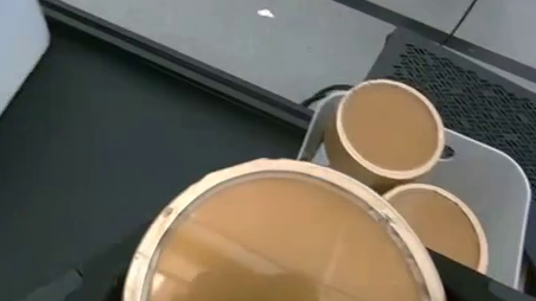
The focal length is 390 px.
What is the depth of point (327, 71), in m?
1.385
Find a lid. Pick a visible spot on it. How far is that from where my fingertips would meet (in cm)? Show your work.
Where the fingertips would meet: at (273, 239), depth ≈ 10.9 cm
Lid: at (284, 288), depth ≈ 7.4 cm
Ahead = object depth - fingertip depth = 7.4 - 10.9 = -3.5 cm
Right of the fingertips ≈ -0.1 cm
Down from the fingertips ≈ 0.3 cm
Straight-line distance = √(ahead² + right² + down²) = √((-3.5)² + (-0.1)² + 0.3²) = 3.5 cm
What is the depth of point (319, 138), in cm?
25.5
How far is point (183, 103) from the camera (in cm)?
33.4
